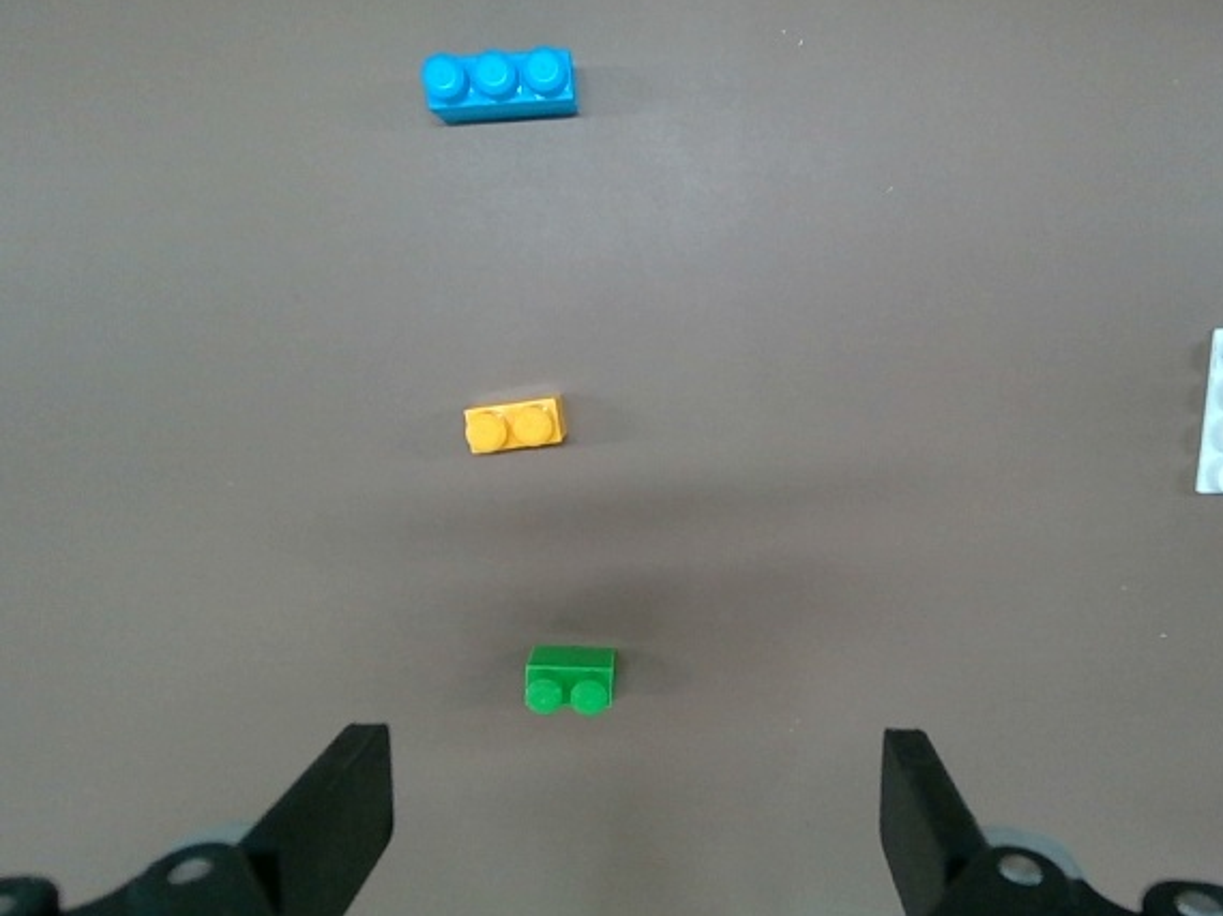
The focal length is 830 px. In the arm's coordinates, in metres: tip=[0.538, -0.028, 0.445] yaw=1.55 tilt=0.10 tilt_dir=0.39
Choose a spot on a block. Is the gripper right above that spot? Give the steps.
Block: pixel (518, 425)
Where the gripper would land: (653, 405)
Error right in the image: about -0.091 m
Error up in the image: about -0.004 m
Image right, in the arm's axes = (cos(yaw), sin(yaw)) = (cos(1.55), sin(1.55)) = (0.021, 1.000)
Image up, in the arm's axes = (-sin(yaw), cos(yaw)) = (-1.000, 0.021)
Move = error right * image right + error up * image up = -0.091 * (0.021, 1.000) + (-0.004) * (-1.000, 0.021) = (0.002, -0.091) m
Target = tip + move = (0.538, -0.028) + (0.002, -0.091) = (0.540, -0.119) m
Distance to move = sqrt(0.002^2 + (-0.091)^2) = 0.091 m
Lined up (within 0.02 m)? 0.091 >= 0.02, so no
